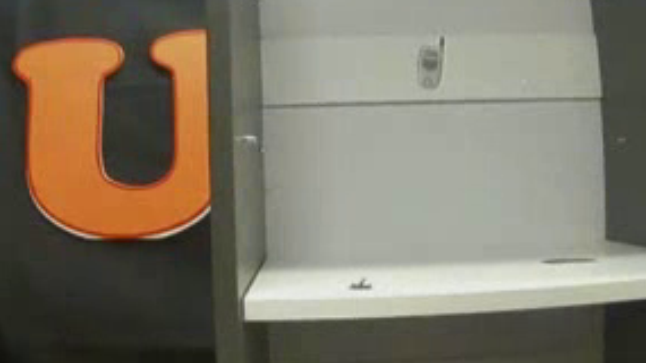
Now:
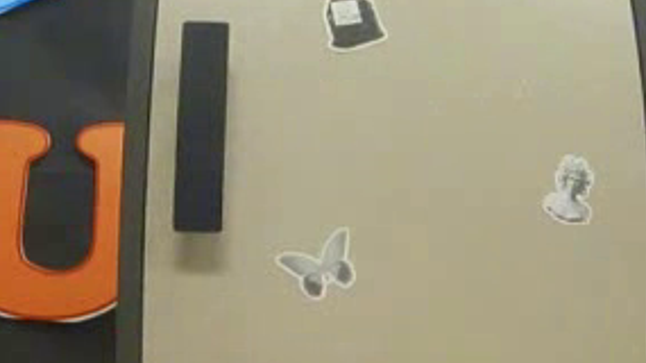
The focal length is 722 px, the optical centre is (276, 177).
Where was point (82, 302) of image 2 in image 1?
[170, 216]
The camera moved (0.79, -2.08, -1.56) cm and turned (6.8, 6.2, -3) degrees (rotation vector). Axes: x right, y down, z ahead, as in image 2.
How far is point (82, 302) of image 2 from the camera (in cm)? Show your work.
Match in image 1: (170, 216)
Lens distortion: too large to triangulate
Depth ≈ 88.2 cm
